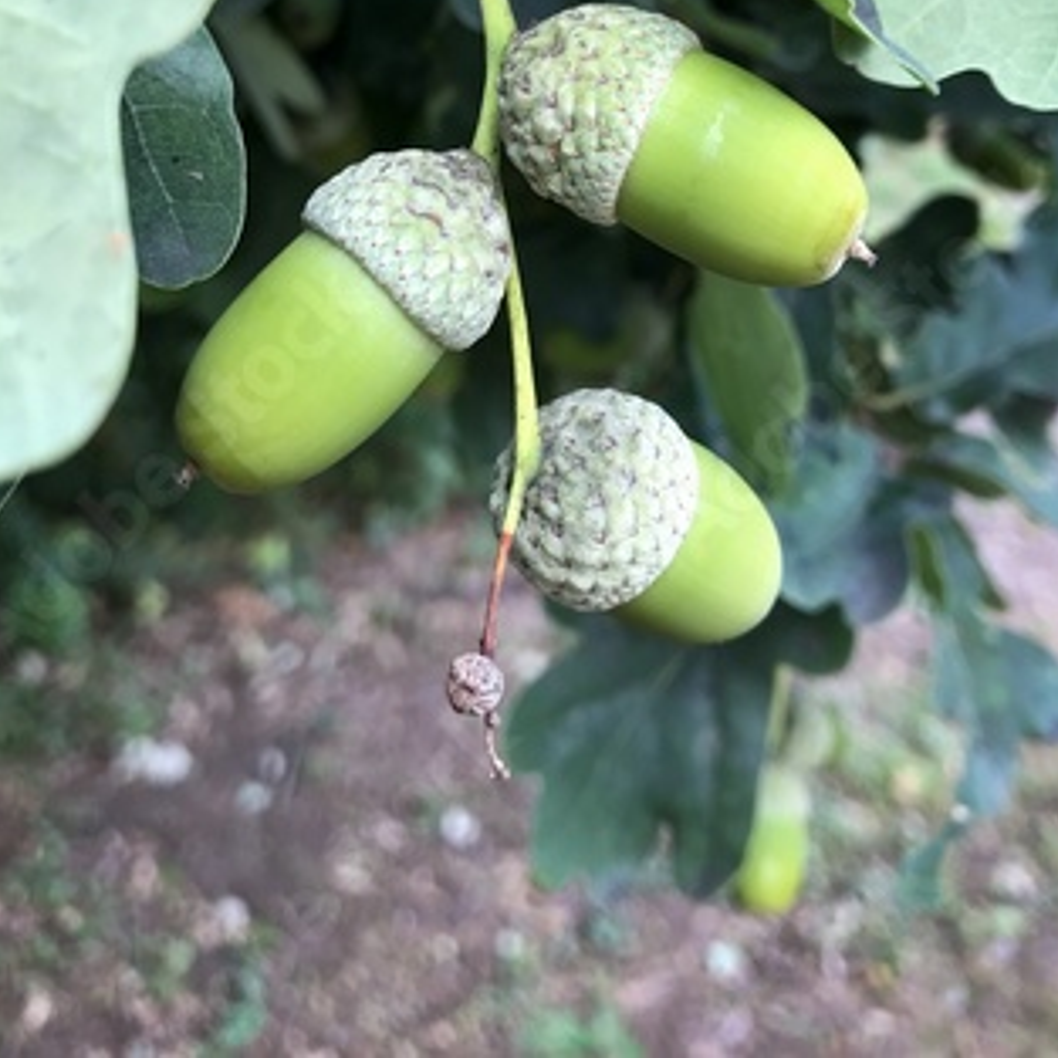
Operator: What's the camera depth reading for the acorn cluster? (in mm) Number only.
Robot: 218
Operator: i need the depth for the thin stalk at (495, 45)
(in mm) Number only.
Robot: 226
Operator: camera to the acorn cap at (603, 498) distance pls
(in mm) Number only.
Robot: 223
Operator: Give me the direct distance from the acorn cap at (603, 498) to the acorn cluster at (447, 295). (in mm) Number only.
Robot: 21
